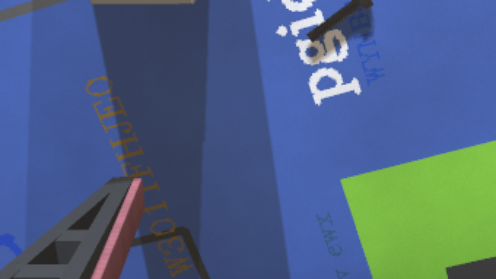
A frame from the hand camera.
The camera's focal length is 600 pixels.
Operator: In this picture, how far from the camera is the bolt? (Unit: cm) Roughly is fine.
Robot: ~20 cm
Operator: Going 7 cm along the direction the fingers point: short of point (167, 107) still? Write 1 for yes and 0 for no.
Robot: 1
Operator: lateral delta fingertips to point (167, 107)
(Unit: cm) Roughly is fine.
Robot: left by 5 cm
